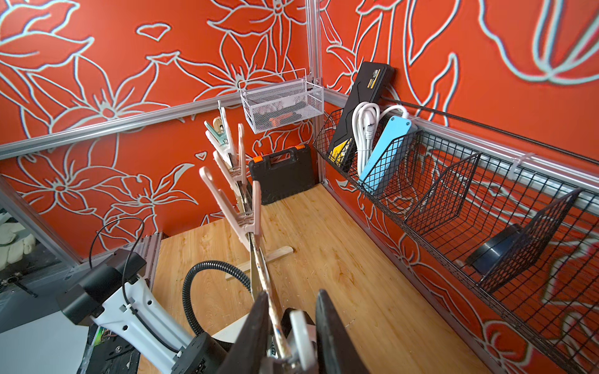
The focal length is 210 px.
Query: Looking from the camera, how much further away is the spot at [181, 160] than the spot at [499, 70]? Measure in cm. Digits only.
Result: 46.6
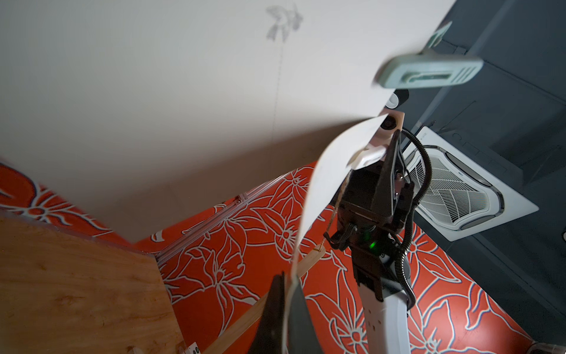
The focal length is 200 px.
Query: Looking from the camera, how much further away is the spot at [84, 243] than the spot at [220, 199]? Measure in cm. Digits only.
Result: 37.7
